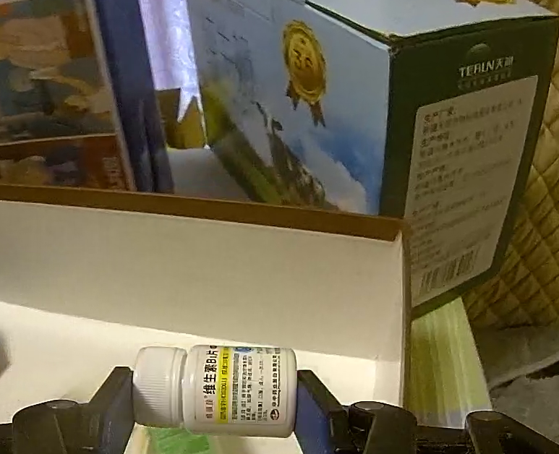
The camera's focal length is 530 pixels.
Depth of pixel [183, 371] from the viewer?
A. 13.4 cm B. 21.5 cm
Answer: A
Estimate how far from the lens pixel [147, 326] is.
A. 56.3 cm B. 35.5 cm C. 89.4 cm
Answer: B
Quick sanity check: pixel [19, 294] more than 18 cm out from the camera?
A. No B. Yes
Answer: B
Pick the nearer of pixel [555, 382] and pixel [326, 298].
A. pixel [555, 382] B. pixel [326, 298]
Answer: B
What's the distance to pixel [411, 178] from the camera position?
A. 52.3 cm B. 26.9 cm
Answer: B
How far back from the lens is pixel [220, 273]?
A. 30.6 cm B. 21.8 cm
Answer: A
